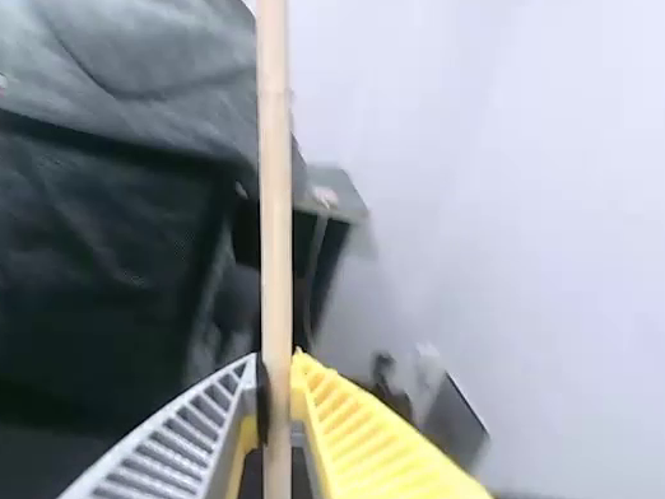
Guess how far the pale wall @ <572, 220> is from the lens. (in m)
Somewhere near 1.165 m.
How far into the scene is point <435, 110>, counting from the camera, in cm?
Roughly 164.5 cm from the viewpoint.
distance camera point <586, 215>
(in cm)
Looks like 113.0 cm.
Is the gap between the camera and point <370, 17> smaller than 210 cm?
Yes
